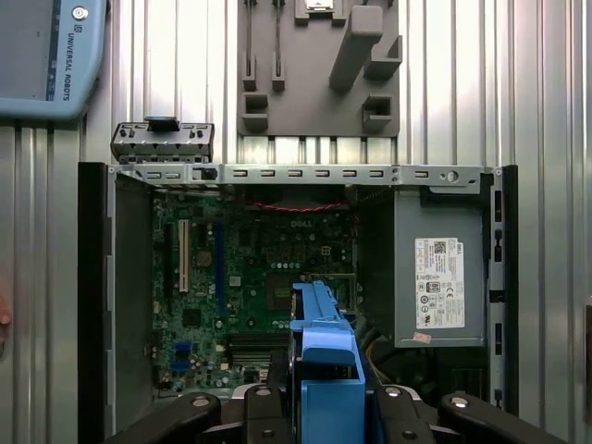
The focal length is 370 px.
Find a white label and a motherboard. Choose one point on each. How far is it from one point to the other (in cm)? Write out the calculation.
White label: pixel (438, 254), depth: about 31.3 cm
Motherboard: pixel (231, 258), depth: about 44.4 cm
Difference across the image: about 20.1 cm
Depth difference = 44.4 - 31.3 = 13.1 cm
Distance = sqrt(difference across the image^2 + depth difference^2) = sqrt(20.1^2 + 13.1^2) = 24.0 cm
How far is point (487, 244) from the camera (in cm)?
30.8
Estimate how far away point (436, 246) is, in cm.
31.3
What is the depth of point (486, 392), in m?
0.312
